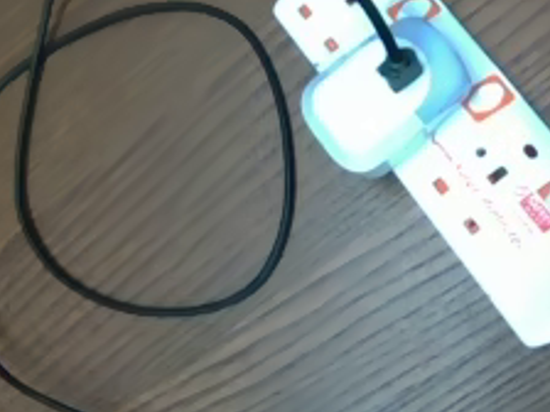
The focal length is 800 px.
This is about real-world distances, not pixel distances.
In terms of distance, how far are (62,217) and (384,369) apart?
7.89 inches

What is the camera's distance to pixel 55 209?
17.98 inches

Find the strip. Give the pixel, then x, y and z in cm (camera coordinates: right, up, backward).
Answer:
(504, 187), at (9.9, 0.8, -35.1)

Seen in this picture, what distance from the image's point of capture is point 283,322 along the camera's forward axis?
16.00 inches

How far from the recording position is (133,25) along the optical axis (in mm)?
450

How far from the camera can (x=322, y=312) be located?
40.0 centimetres

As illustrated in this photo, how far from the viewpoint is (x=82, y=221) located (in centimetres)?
45.0

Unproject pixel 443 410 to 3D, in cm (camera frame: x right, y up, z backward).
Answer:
(7.8, -9.6, -37.7)

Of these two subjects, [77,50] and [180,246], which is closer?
[180,246]

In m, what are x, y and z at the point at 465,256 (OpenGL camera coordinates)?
(0.084, -0.022, -0.356)

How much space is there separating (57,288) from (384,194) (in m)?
0.19

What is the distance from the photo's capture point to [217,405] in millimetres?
414

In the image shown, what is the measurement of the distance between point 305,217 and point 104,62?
0.15m

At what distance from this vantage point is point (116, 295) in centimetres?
43.9

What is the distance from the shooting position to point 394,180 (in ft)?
1.29

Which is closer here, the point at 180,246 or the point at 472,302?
the point at 472,302

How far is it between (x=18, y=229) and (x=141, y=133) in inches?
3.79

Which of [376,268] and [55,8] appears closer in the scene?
[376,268]
